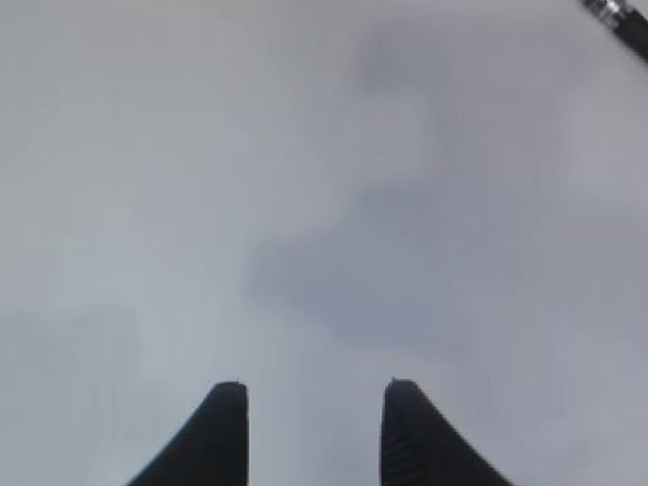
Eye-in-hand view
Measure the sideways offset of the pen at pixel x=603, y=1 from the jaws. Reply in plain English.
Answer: To be in line with the pen at pixel x=603, y=1, the fingertips should slide 127 millimeters to the right.
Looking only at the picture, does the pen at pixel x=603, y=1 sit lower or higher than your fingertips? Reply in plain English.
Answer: The pen at pixel x=603, y=1 is higher in the picture.
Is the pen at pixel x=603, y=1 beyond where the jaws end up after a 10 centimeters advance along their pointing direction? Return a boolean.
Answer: True
